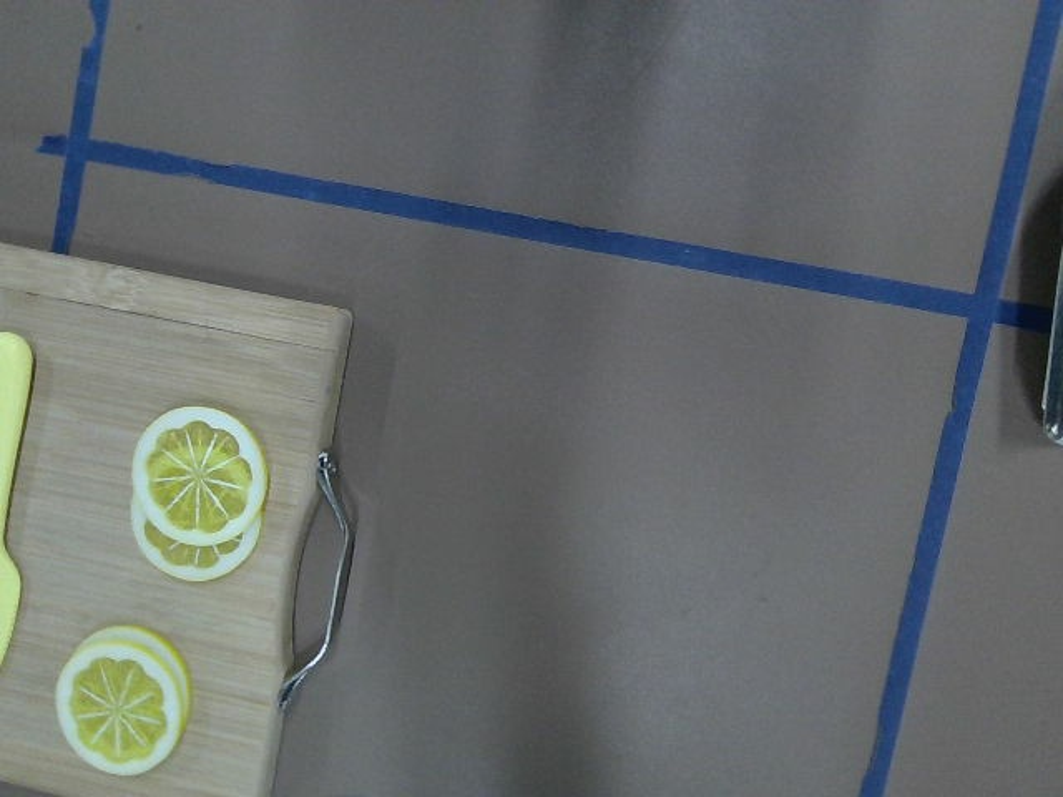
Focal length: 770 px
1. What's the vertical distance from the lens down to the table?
13.2 inches
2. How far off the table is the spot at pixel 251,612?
0.7 inches
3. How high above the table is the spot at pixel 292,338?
0.6 inches
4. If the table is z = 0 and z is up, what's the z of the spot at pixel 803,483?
0.0 inches
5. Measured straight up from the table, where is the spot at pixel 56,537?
0.7 inches
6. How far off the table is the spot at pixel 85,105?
0.0 inches
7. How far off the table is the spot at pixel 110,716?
1.0 inches
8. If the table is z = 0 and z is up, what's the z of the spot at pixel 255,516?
0.8 inches
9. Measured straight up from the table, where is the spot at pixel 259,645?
0.6 inches
